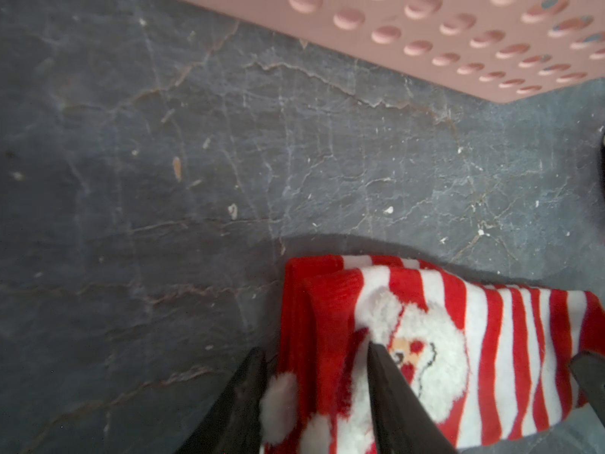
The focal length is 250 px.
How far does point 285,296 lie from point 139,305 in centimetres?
4.7

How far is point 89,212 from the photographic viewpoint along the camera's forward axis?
0.248 ft

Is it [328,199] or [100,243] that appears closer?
[100,243]

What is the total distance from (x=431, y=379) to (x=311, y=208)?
0.082 m

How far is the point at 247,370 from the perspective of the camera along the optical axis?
82 mm

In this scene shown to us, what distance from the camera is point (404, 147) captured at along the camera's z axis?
0.119m

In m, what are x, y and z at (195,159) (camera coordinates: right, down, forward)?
(-0.035, -0.021, 0.085)

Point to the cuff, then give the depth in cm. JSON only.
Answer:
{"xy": [334, 299], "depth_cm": 8.6}

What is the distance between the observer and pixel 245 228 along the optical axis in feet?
0.304

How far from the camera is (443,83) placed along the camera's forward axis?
11.7 centimetres

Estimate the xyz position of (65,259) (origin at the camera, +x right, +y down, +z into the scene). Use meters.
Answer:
(-0.066, 0.009, 0.074)

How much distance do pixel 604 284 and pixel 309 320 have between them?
0.313m

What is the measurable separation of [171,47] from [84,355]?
90 mm

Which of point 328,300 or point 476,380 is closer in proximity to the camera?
point 328,300

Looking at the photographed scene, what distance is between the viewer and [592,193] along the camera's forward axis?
20.1cm

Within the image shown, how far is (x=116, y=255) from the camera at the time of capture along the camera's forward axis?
79mm

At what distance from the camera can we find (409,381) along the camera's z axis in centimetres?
9.9
